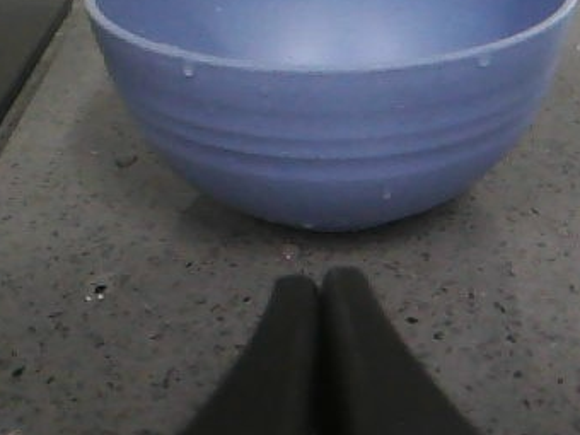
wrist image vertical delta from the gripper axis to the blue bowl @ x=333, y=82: up 8 mm
